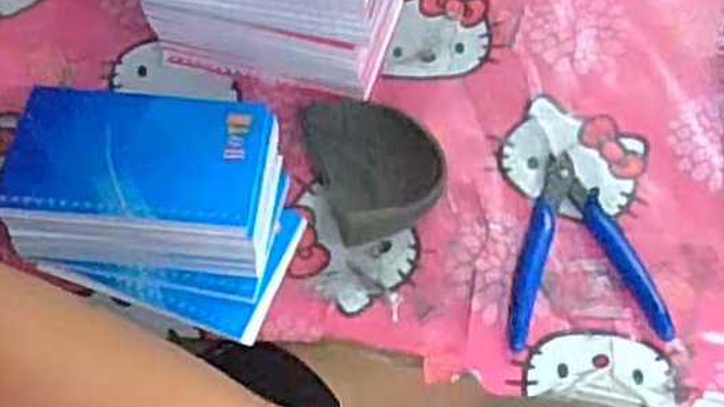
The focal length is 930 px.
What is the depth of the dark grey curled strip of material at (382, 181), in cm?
52.8
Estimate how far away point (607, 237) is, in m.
0.51
